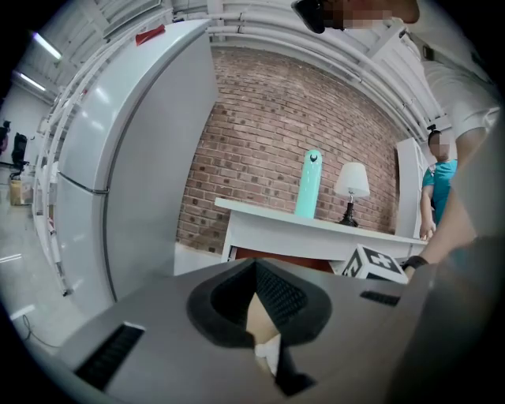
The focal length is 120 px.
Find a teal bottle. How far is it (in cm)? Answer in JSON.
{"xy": [312, 162], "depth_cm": 34.9}
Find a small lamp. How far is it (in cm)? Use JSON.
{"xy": [351, 184], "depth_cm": 51.7}
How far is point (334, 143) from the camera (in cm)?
83.3
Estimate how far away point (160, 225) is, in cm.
49.0
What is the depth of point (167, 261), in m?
0.59
